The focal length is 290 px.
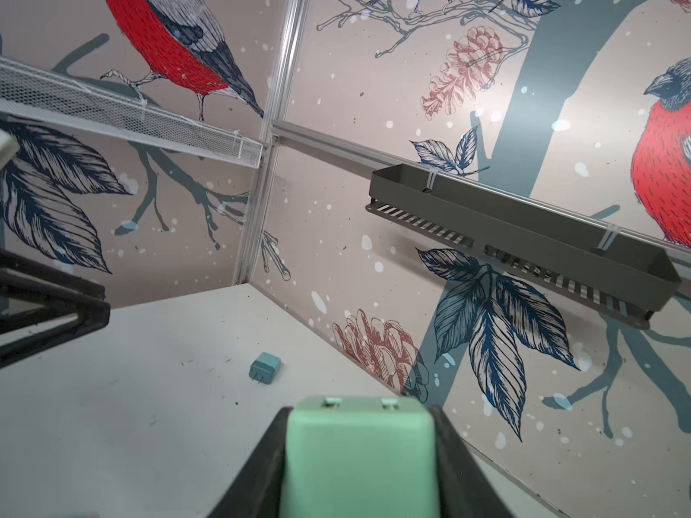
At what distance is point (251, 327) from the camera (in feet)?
2.193

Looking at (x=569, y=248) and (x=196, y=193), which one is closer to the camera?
(x=569, y=248)

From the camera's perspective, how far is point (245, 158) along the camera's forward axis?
0.708 m

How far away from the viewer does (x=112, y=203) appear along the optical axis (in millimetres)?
597

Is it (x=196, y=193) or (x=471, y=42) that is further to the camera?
(x=196, y=193)

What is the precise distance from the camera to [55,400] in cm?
40.9

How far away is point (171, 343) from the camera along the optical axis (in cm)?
55.9

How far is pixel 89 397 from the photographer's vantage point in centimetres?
42.5

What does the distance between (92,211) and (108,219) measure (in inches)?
1.14

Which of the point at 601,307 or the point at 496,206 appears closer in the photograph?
the point at 601,307

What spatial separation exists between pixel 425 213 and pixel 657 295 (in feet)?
0.883

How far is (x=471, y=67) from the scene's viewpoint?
1.738 ft

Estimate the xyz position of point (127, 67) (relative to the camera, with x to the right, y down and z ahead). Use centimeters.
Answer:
(-38.7, -32.0, 53.4)

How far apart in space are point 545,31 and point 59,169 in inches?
33.52

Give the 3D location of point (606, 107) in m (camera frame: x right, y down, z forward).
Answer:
(0.405, -0.219, 0.425)

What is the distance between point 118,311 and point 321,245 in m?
0.436

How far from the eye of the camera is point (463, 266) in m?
0.566
